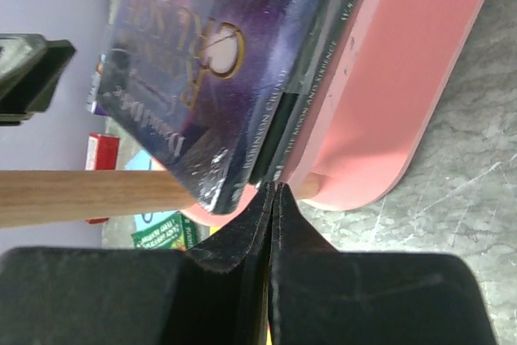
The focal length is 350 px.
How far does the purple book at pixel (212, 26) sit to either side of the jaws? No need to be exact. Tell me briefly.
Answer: Best guess: 3 centimeters to the left.
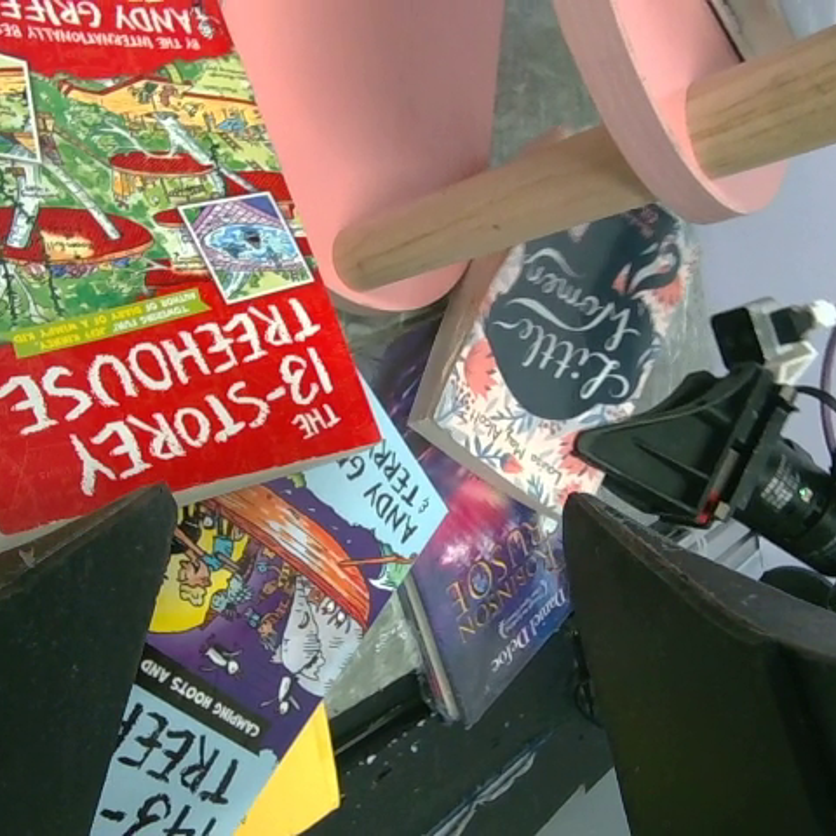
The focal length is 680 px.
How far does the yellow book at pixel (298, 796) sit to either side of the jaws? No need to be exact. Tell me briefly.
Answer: Best guess: 3 centimeters to the left.
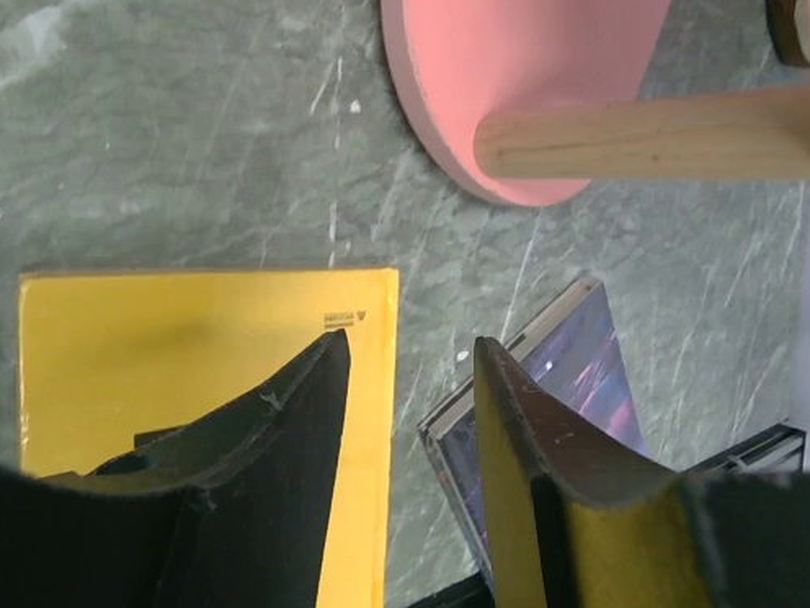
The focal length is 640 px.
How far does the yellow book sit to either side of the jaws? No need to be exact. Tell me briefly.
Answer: Best guess: 10 centimeters to the left.
